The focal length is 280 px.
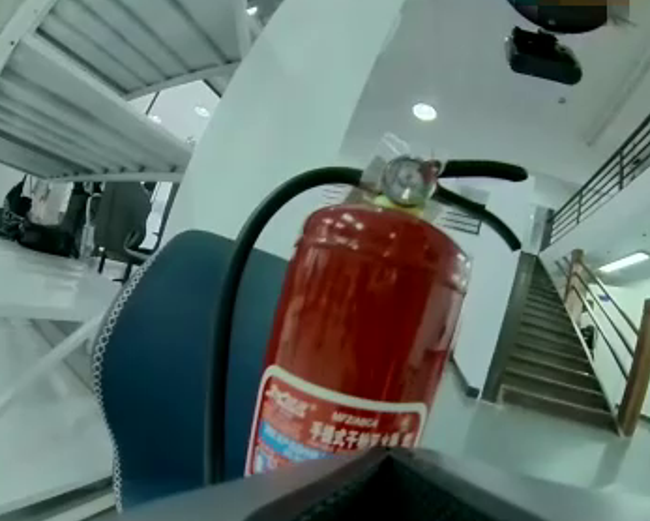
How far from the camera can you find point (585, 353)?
209.1cm

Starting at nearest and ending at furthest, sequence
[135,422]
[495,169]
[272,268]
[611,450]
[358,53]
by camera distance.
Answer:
[495,169] < [135,422] < [272,268] < [358,53] < [611,450]

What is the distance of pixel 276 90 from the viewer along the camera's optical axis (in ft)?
1.895

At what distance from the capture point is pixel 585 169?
4474 millimetres

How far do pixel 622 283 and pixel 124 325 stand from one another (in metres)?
5.446

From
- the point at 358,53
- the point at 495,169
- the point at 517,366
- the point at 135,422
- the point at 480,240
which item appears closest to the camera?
the point at 495,169

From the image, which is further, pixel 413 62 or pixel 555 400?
pixel 413 62

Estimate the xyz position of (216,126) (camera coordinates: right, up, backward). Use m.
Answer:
(-0.242, 0.294, -0.610)

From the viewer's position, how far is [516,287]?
6.043 ft

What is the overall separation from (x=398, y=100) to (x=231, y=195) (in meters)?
6.239

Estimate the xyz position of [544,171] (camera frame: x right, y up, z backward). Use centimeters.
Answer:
(453.1, 212.0, -489.5)

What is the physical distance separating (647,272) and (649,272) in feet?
0.108

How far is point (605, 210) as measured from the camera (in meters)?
2.464

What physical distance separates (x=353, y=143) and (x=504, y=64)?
3805 millimetres

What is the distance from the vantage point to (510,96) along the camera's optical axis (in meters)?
4.423

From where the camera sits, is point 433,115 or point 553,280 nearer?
point 553,280

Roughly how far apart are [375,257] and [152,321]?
1.113 feet

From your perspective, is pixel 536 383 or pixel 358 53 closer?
pixel 358 53

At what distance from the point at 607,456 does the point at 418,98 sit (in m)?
6.388

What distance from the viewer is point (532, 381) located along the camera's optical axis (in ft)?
6.156

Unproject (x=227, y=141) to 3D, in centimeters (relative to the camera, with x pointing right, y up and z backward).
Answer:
(-20.3, 24.5, -58.1)

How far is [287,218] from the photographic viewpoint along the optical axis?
64.8cm

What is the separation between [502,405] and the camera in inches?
65.28
